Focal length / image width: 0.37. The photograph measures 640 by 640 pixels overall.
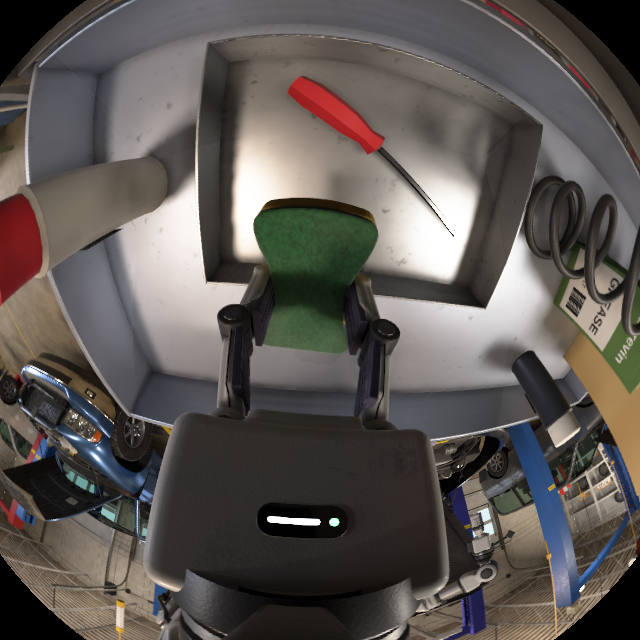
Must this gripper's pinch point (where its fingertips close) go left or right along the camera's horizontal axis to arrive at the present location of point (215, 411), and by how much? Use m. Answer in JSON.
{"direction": "left", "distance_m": 0.027}

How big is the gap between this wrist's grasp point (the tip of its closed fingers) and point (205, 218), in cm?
12.8

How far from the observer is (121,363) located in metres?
0.27

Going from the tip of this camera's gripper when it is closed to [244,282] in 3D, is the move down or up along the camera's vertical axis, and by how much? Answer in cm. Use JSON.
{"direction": "up", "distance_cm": 2.1}

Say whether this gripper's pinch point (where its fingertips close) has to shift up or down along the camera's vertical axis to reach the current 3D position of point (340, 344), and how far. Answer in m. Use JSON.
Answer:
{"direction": "down", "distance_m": 0.029}

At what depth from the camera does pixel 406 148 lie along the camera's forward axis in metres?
0.17

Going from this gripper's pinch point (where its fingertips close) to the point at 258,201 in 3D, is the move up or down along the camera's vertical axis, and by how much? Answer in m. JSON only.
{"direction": "up", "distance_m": 0.101}

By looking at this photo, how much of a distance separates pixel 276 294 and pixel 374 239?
60 mm

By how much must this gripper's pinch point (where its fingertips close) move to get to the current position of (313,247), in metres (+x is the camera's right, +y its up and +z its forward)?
(0.002, 0.024, -0.021)

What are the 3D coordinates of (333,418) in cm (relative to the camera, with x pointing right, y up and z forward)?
(0.4, -2.7, 6.2)

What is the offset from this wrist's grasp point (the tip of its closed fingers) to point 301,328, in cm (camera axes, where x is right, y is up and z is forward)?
(-0.6, -1.8, 1.7)

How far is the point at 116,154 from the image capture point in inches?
5.93

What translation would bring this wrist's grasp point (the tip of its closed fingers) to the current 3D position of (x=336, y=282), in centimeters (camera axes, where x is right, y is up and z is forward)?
(1.4, 0.7, -1.1)

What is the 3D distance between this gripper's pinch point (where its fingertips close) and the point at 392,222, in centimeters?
14.2

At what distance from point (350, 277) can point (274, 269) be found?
40 millimetres

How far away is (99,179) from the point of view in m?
0.10

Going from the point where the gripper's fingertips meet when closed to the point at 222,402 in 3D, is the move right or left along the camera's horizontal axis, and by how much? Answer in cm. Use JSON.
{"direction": "left", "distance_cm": 2.9}

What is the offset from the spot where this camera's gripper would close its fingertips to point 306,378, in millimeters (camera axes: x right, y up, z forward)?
(-15, -102, 225)

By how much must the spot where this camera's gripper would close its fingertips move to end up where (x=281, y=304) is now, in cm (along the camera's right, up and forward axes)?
(-1.7, -0.3, 0.0)

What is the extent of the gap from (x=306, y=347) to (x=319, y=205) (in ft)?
0.31
